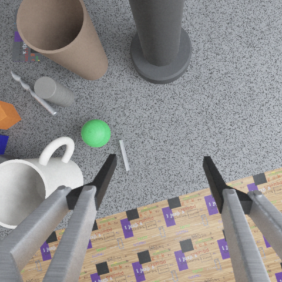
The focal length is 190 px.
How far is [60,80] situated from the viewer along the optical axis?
317mm

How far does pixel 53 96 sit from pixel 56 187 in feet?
0.39

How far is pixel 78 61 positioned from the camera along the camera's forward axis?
23.6 centimetres

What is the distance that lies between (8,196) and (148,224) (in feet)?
2.83

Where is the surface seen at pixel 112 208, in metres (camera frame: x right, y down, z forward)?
(-0.041, 0.101, 0.295)

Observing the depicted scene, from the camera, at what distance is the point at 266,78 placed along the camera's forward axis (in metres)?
0.27

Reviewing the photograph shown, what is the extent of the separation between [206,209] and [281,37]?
2.868ft

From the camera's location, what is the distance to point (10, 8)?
0.34 meters

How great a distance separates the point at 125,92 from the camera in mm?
301

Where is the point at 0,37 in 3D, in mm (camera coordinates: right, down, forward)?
(-223, -166, 335)

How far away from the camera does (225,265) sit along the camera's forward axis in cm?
94.4

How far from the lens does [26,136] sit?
320mm

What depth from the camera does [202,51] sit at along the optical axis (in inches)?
11.30

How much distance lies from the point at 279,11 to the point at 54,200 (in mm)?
378

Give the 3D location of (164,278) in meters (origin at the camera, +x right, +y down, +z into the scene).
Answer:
(0.124, 0.699, 0.984)

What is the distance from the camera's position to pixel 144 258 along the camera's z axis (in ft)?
3.29
